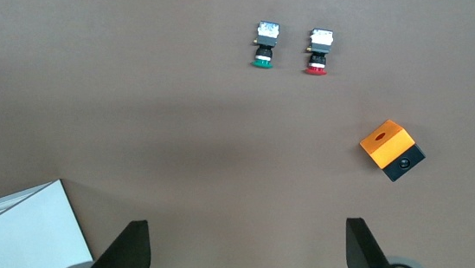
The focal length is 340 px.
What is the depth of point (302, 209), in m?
0.661
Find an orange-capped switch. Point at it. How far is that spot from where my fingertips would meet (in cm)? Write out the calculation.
Where the fingertips would meet: pixel (248, 225), depth ~ 16.4 cm
Orange-capped switch: pixel (392, 148), depth ~ 56.2 cm
Forward = object depth - fingertip depth = 56.2 - 16.4 = 39.8 cm
Right of the fingertips ~ 21.6 cm
Down from the fingertips ~ 1.7 cm
Total distance = sqrt(forward**2 + right**2 + down**2) = sqrt(39.8**2 + 21.6**2 + 1.7**2) = 45.3 cm
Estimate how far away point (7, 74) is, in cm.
62.5
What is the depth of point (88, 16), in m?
0.605
